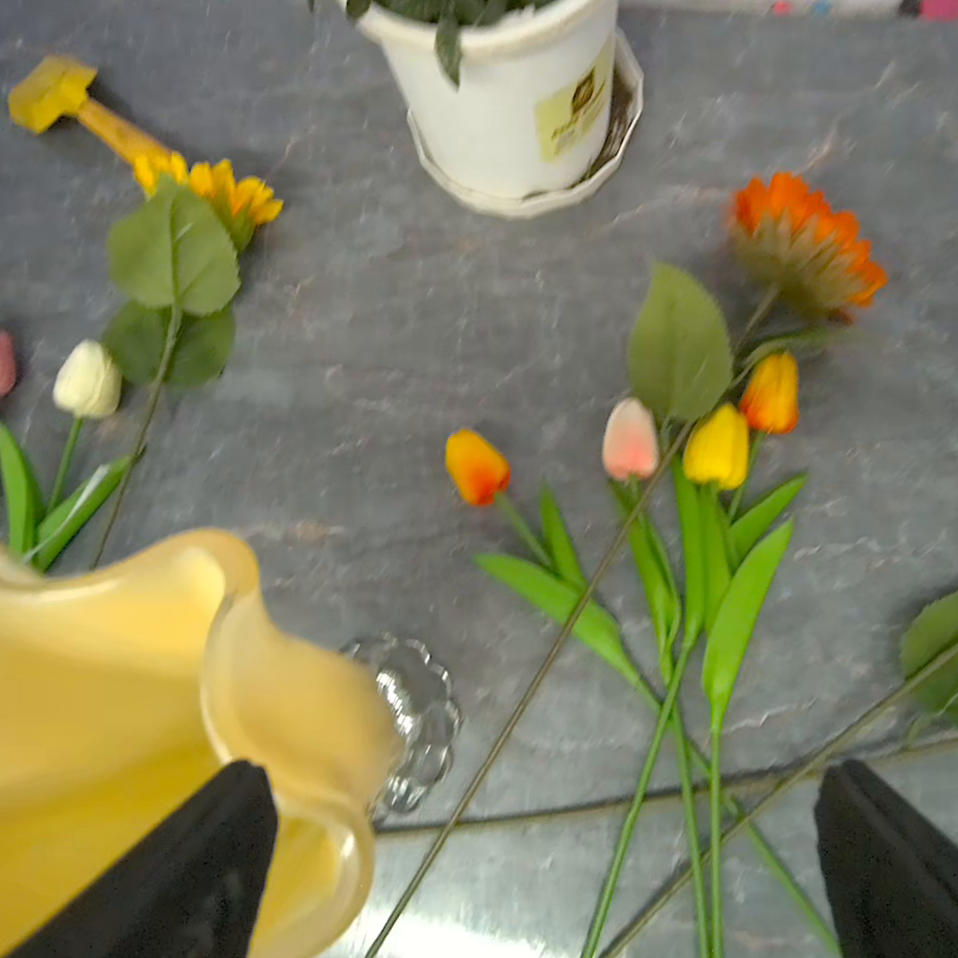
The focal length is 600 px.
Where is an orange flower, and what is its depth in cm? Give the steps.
Pixel: (799, 245)
Edge pixels: (736, 194), (871, 299)
Apparent size = √((871 − 736)² + (299 − 194)²) = 171 px
Physical size ≈ 9.6 cm
Distance = focal length × physical size / apparent size = 600 × 9.6 / 171 = 33.7 cm
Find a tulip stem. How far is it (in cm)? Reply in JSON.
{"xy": [64, 465], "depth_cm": 40.8}
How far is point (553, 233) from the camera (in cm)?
42.0
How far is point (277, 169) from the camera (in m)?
0.46
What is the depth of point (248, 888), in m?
0.09
